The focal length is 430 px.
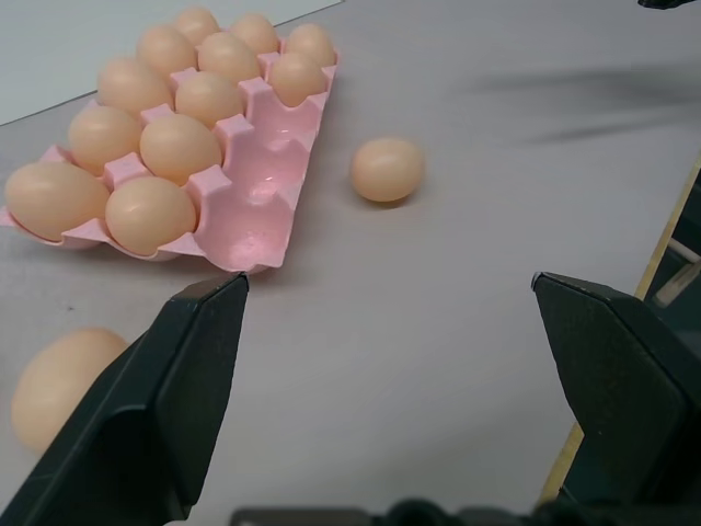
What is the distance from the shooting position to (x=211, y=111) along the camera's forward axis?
246 mm

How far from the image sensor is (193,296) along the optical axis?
0.08 m

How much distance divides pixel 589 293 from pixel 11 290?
242 millimetres

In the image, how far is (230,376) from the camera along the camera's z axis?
0.09 metres

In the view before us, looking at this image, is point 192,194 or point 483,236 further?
point 483,236

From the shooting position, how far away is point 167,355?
0.07 metres

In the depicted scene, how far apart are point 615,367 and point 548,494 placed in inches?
4.90

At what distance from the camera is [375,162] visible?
245mm

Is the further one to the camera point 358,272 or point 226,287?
point 358,272

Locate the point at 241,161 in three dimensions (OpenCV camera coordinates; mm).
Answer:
(-63, -59, 247)

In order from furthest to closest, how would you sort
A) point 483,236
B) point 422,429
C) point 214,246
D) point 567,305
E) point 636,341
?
point 483,236, point 214,246, point 422,429, point 567,305, point 636,341

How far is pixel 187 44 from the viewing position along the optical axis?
0.29 metres

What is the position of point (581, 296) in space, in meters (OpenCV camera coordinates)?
(0.045, 0.006, 0.084)

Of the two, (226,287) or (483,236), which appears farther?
(483,236)

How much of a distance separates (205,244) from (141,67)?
13.3 cm

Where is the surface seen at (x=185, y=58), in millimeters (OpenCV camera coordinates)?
(-109, -136, 283)

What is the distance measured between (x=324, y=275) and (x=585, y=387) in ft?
0.52

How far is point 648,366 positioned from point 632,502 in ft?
0.07

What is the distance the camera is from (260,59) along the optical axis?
30.4 cm

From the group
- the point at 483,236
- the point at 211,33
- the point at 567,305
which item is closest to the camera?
the point at 567,305

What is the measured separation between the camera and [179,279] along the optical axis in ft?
0.71

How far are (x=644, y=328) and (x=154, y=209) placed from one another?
18.8cm

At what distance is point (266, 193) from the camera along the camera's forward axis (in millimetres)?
249
